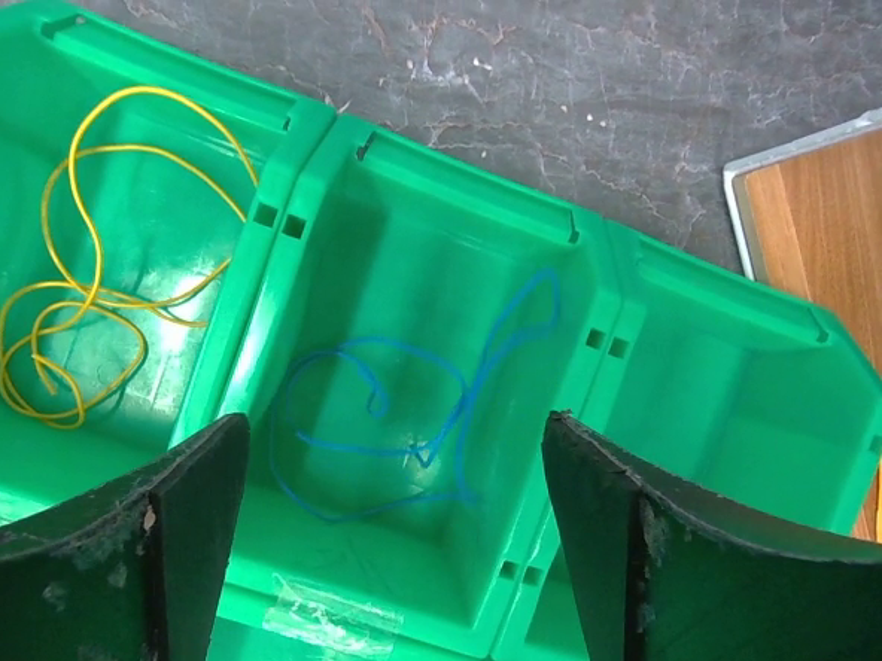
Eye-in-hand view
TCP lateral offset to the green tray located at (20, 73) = 13.3 cm to the left
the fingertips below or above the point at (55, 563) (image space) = above
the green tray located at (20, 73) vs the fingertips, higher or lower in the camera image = higher
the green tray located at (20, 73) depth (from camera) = 20.7 cm
